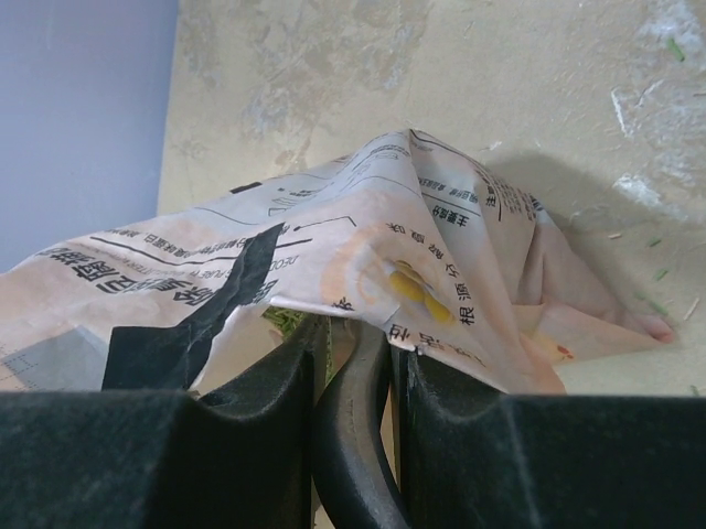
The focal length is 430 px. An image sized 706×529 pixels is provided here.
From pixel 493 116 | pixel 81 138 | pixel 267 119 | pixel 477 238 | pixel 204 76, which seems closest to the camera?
pixel 477 238

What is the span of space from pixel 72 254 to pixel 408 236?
0.12 metres

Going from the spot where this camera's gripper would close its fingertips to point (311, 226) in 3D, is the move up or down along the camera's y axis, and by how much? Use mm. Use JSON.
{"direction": "up", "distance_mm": 29}

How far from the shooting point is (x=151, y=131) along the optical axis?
1.949 ft

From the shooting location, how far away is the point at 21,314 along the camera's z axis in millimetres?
128

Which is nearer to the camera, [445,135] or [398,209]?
[398,209]

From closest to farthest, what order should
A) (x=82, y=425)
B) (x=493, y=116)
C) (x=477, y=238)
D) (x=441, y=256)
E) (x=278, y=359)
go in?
(x=82, y=425) → (x=278, y=359) → (x=441, y=256) → (x=477, y=238) → (x=493, y=116)

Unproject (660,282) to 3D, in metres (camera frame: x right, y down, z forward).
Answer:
(0.137, 0.006, 0.196)

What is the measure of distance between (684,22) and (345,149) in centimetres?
21.2

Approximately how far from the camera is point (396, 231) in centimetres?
12.0

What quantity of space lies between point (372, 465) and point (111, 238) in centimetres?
13.4

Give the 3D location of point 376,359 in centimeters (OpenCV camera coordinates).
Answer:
(0.4, 2.2, 10.8)

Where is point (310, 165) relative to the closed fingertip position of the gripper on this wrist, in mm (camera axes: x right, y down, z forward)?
(-41, -104, 214)

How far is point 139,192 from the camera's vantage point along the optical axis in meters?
0.62

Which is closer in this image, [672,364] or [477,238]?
[477,238]

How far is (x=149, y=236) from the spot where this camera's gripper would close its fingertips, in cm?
8.5

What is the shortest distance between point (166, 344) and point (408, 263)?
7.0cm

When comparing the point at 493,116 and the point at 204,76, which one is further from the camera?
the point at 204,76

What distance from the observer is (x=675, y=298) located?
0.630 ft

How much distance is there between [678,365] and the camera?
19.3 centimetres

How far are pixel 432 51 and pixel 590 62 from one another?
0.323 feet

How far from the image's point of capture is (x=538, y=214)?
0.19 meters

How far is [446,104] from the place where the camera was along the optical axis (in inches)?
10.53

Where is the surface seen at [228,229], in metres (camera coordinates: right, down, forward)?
(-0.049, -0.015, 0.163)

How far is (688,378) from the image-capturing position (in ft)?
0.63

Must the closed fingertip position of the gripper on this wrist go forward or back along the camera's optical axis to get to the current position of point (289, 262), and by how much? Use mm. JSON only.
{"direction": "back", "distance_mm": 28}
